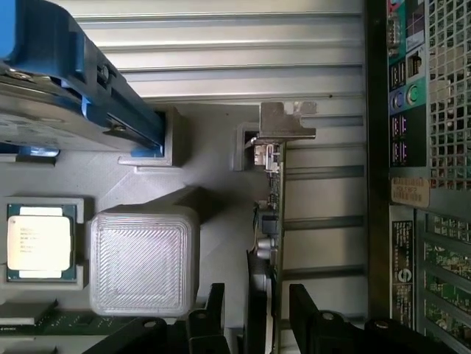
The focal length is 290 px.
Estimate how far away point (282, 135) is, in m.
0.098
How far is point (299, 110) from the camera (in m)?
0.098
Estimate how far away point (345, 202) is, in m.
0.228
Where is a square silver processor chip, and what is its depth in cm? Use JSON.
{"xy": [41, 239], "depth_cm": 19.8}
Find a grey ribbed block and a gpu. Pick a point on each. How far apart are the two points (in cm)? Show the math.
Grey ribbed block: at (144, 258), depth ≈ 7.5 cm
Gpu: at (268, 214), depth ≈ 15.5 cm
Difference across the image ≈ 4.2 cm
Depth difference = 15.5 − 7.5 = 8.0 cm
Total distance = √(difference across the image² + depth difference²) = √(4.2² + 8.0²) = 9.0 cm
